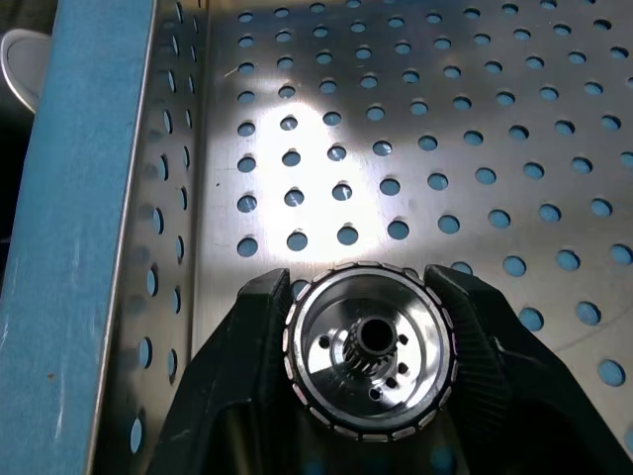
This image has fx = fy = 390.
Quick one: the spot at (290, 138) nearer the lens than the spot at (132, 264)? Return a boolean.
False
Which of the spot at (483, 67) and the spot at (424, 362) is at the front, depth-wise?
The spot at (424, 362)
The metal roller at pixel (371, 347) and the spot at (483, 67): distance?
126 mm
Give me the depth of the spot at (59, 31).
131 mm
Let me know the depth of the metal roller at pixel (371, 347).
77 mm
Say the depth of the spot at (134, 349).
90 mm
